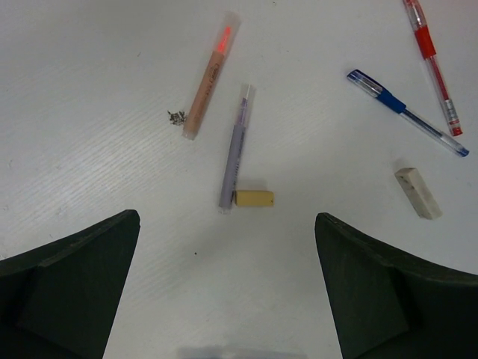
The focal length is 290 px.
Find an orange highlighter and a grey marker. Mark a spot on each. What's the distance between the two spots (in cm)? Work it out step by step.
Orange highlighter: pixel (225, 40), depth ≈ 26.4 cm
Grey marker: pixel (248, 91), depth ≈ 26.9 cm
Gap in the image plane ≈ 5.0 cm
Depth gap = 26.9 - 26.4 = 0.5 cm
Straight-line distance = sqrt(gap in the image plane^2 + depth gap^2) = sqrt(5.0^2 + 0.5^2) = 5.0 cm
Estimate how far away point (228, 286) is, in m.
0.27
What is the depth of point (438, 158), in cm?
29.5
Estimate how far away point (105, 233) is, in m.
0.11
